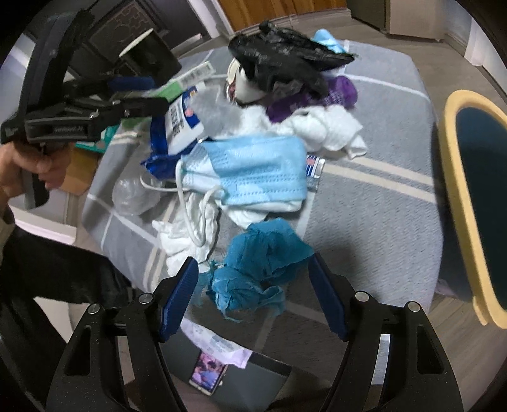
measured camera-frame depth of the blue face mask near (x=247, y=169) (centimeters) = 11.8
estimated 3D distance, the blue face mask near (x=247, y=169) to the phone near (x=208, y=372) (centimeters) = 40.2
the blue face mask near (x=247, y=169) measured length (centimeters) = 8.4
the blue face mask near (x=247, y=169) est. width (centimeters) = 4.3
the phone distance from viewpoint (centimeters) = 28.6
